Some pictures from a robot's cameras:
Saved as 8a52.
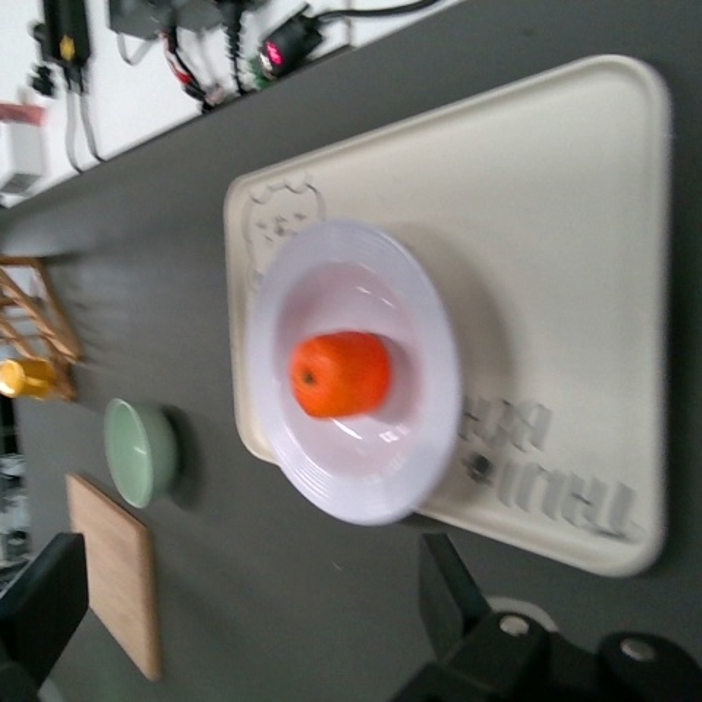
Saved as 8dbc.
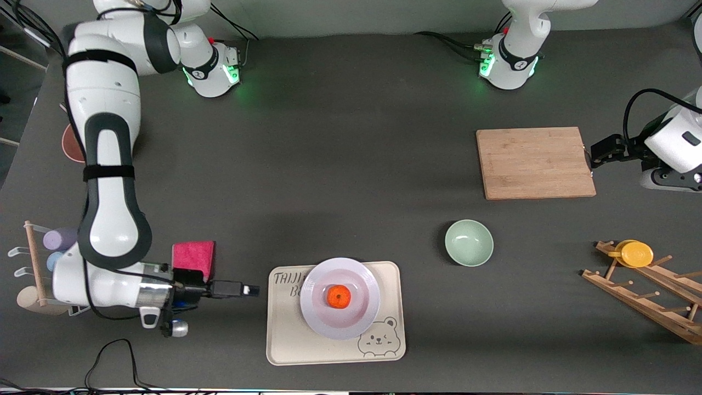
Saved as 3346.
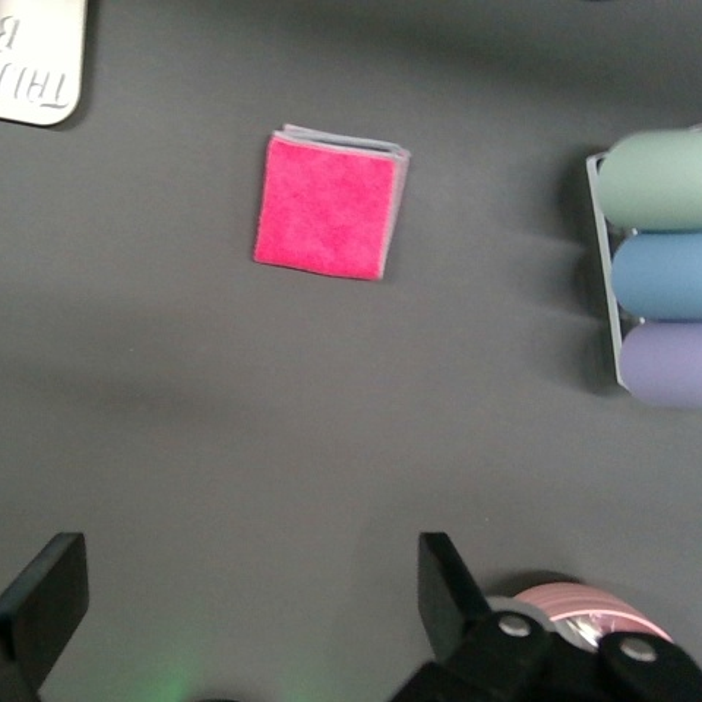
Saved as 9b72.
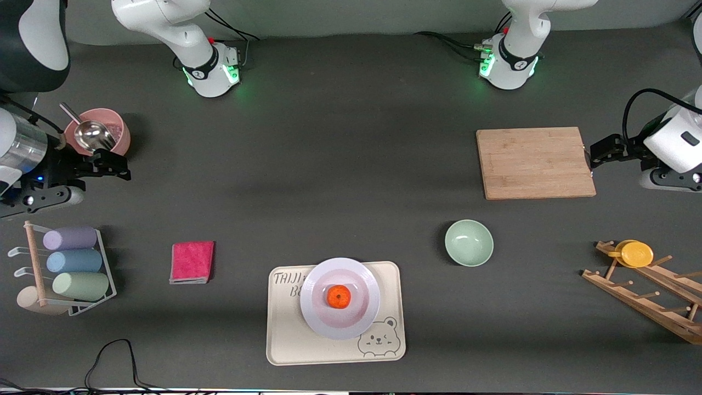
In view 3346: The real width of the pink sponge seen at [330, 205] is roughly 12 cm.
